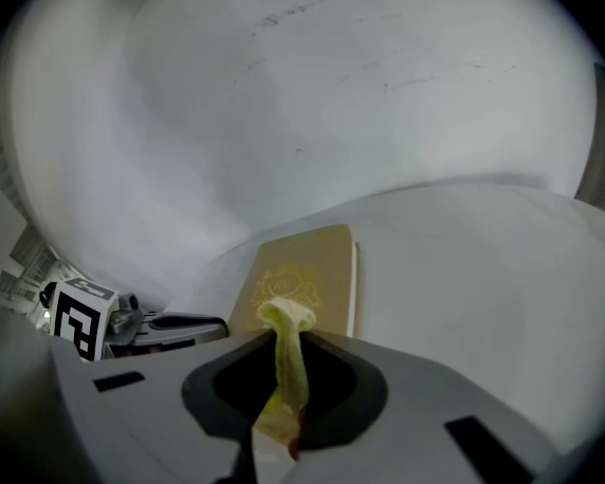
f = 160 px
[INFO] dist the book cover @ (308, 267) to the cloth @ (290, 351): 10 cm
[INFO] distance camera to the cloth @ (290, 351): 8 cm
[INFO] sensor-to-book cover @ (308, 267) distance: 18 cm
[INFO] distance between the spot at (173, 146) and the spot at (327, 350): 37 cm
